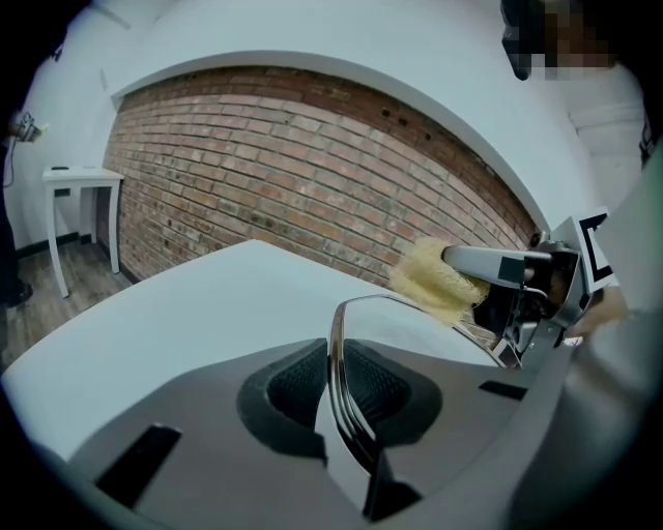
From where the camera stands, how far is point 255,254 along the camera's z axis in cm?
36.6

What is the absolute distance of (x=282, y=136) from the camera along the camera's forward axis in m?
0.482

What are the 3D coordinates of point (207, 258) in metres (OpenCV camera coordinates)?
(-0.240, -0.010, 0.253)

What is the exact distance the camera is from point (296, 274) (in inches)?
14.23

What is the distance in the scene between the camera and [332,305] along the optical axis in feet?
0.973

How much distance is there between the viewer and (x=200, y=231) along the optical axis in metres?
0.578

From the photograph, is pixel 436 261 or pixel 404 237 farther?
pixel 404 237

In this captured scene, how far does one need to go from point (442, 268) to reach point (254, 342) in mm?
210

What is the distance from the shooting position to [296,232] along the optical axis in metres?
0.582

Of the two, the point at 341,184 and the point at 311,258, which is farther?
the point at 311,258

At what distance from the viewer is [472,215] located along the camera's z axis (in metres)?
0.554

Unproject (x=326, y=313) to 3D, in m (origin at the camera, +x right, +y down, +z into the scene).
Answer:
(-0.011, 0.087, 0.266)

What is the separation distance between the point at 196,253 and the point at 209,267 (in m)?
0.576

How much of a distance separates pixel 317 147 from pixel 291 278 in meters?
0.491

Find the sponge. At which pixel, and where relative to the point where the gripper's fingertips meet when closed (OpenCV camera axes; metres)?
(435, 282), offset (0.091, -0.035, 0.026)

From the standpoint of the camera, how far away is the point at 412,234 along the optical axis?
1.909 feet

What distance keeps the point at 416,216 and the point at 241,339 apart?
0.655 m

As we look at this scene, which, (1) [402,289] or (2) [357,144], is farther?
(2) [357,144]
